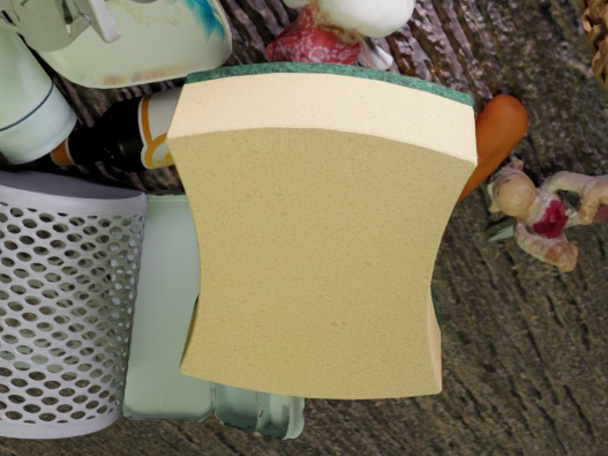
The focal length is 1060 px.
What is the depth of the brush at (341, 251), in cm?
74.9
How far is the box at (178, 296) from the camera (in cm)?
90.4
